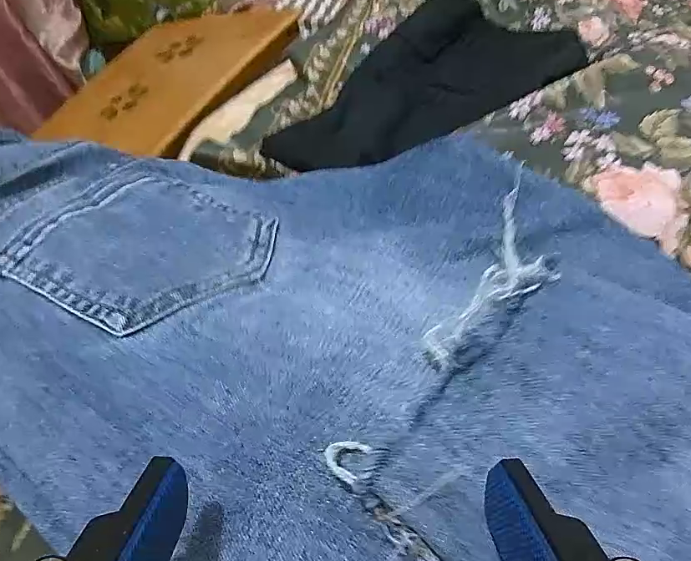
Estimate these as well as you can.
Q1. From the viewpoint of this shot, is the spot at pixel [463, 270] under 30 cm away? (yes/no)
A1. yes

